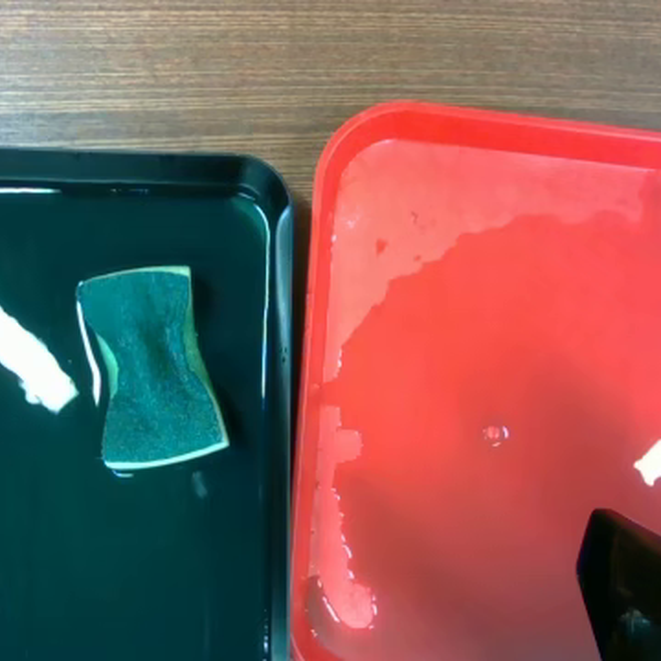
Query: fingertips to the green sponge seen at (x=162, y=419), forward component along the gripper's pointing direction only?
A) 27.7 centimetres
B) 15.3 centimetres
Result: B) 15.3 centimetres
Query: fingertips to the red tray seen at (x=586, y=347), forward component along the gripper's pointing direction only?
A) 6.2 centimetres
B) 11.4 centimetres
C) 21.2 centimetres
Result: C) 21.2 centimetres
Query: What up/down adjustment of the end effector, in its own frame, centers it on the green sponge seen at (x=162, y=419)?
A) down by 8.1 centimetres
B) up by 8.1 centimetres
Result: A) down by 8.1 centimetres
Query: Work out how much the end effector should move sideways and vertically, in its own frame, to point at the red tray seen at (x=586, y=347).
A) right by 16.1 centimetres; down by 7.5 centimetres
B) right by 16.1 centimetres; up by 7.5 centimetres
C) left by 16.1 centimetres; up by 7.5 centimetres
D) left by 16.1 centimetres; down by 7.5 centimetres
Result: A) right by 16.1 centimetres; down by 7.5 centimetres
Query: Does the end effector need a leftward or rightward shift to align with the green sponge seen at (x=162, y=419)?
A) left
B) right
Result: A) left
